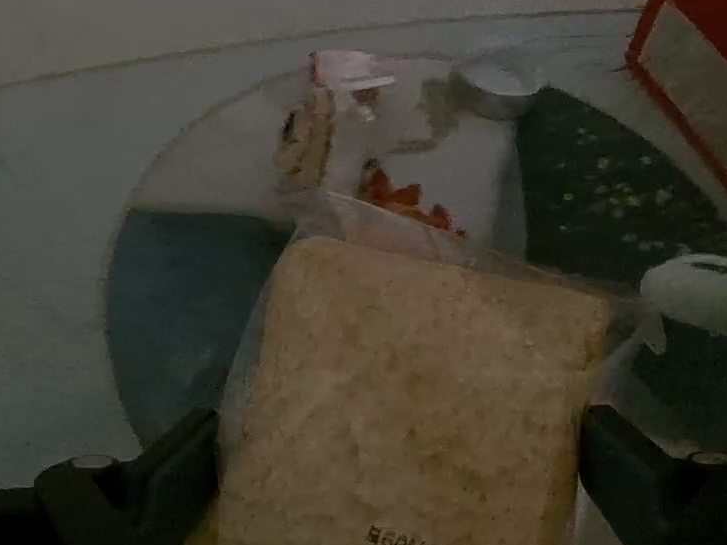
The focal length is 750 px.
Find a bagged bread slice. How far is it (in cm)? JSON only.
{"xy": [401, 453], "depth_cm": 13.6}
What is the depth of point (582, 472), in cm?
13.8
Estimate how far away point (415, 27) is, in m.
0.34
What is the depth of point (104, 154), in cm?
26.2
